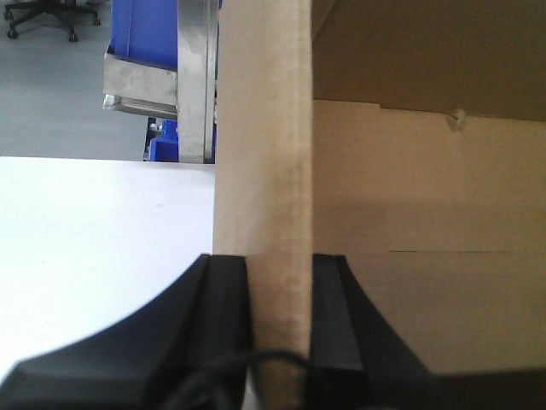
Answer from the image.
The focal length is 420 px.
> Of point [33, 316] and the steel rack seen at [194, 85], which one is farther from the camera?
steel rack seen at [194, 85]
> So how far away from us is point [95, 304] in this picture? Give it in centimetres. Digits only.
53.1
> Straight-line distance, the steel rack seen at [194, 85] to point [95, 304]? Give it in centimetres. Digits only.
33.7
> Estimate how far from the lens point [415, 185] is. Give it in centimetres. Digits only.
36.6
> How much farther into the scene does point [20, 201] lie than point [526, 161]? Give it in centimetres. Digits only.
19.4
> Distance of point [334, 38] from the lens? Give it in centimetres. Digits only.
27.0
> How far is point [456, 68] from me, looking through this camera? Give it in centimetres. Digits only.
32.2
